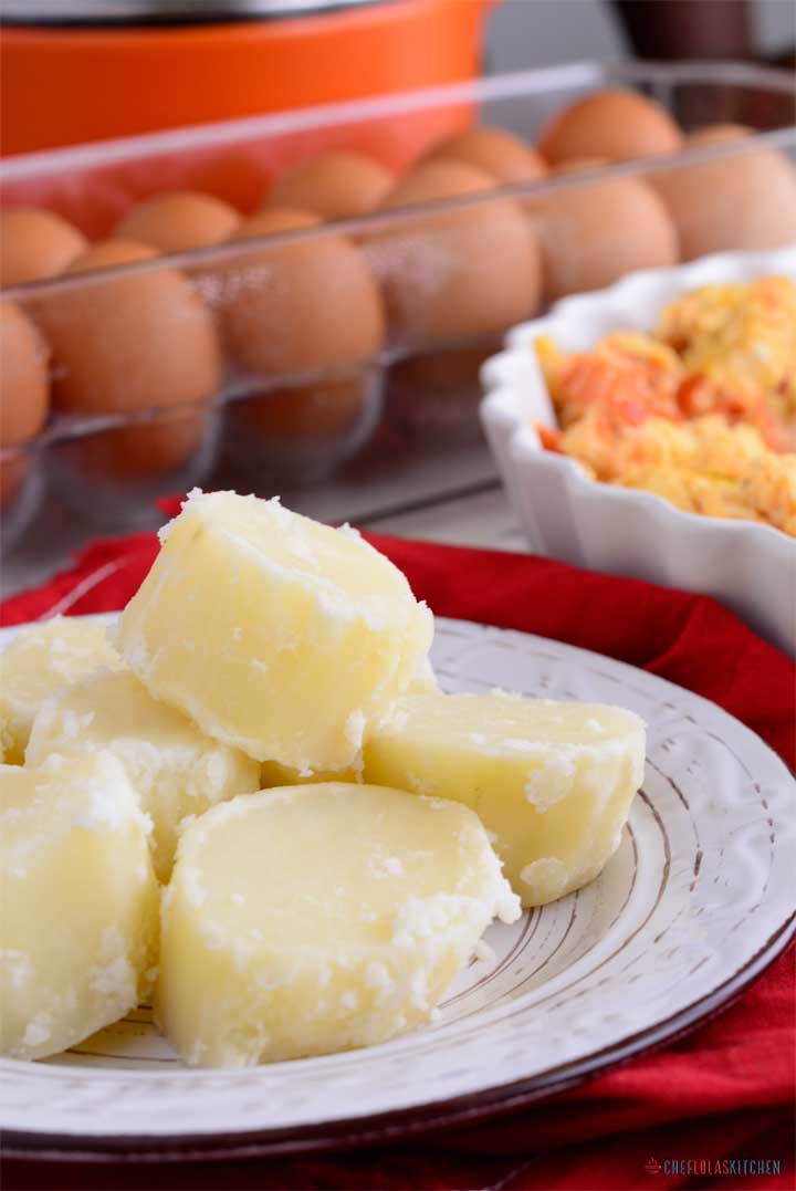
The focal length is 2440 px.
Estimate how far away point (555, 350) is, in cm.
56.3
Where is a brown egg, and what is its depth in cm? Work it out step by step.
Pixel: (301, 336)
Edge pixels: (296, 212), (306, 465)
Size in the image = √((306 − 296)² + (465 − 212)²) = 253 px
Actual size ≈ 5.8 cm
Distance = focal length × actual size ÷ size in the image = 2440 × 5.8 ÷ 253 = 55.9 cm
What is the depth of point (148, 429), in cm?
54.7
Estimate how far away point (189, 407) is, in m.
0.550
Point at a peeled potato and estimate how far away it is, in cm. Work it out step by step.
Pixel: (318, 922)
Edge pixels: (155, 1001), (486, 847)
Size in the image = √((486 − 155)² + (1001 − 847)²) = 365 px
Actual size ≈ 5.5 cm
Distance = focal length × actual size ÷ size in the image = 2440 × 5.5 ÷ 365 = 36.8 cm
